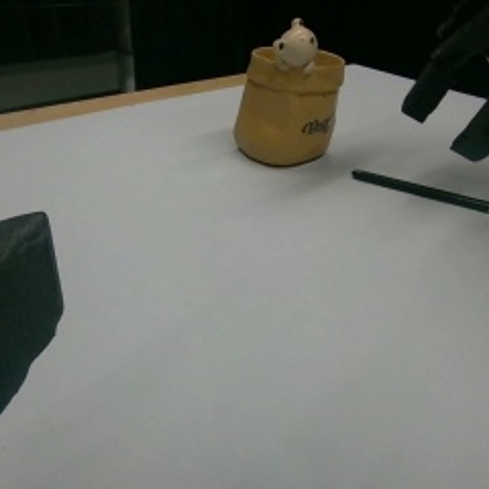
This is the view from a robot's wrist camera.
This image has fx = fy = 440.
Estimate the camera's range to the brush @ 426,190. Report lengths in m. Approx. 0.339 meters.
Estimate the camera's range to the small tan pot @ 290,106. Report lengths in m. Approx. 0.332 meters.
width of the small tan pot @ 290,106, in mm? Approx. 75 millimeters.
